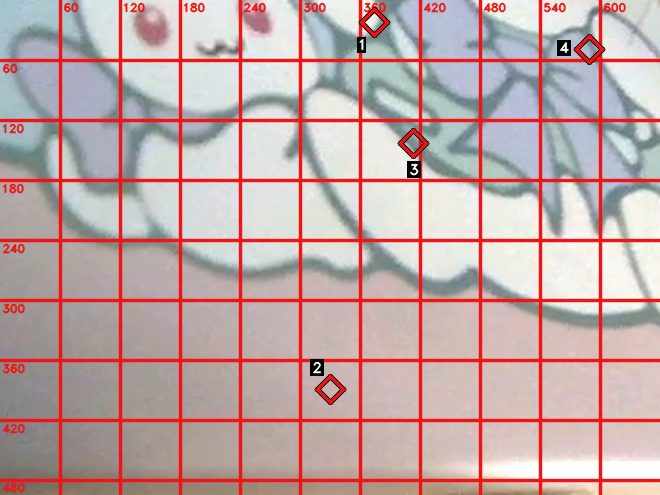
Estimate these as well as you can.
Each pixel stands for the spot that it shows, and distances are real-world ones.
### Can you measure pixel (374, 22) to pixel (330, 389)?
0.023 meters

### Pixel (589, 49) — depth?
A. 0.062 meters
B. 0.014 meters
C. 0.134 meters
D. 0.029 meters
A.

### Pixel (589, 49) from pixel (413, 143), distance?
0.021 meters

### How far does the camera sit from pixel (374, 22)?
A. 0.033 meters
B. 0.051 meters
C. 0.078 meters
B.

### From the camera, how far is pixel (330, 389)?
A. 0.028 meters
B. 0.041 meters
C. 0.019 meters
B.

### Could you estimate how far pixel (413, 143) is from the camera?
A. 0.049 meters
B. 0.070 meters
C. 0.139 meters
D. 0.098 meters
A.

